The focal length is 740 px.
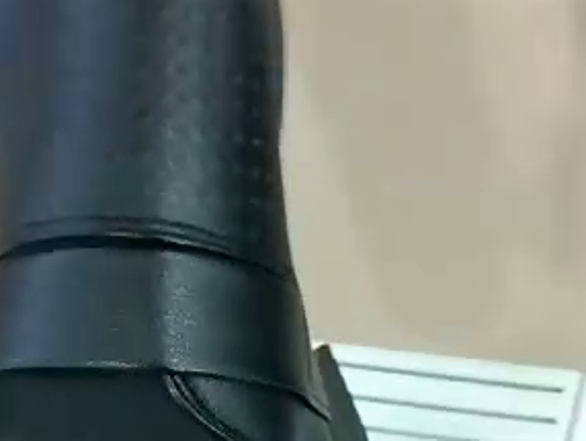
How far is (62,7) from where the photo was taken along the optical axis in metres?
0.139

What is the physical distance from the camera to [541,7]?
0.418 meters

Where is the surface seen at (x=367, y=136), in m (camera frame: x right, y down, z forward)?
(0.045, -0.052, 0.453)

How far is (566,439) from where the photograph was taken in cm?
61.8

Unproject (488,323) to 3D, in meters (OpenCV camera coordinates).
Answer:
(0.127, 0.065, 0.468)

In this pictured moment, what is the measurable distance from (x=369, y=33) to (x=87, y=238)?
1.128ft

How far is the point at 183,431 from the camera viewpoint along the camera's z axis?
114 millimetres

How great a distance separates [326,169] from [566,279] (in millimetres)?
168

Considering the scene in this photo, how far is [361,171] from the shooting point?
1.504 ft

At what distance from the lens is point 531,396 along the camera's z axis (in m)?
0.616

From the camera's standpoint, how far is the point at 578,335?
460 millimetres

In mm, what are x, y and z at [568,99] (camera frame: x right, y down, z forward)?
(165, -76, 427)

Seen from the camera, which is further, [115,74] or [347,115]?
[347,115]

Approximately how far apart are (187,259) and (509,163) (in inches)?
13.97

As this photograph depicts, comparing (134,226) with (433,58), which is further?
(433,58)

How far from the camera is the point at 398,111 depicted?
44.6 cm

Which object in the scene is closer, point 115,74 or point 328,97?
point 115,74

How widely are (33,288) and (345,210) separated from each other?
353 millimetres

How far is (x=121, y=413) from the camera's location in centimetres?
11.4

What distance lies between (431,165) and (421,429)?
0.956 ft

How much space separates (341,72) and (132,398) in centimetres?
35.7
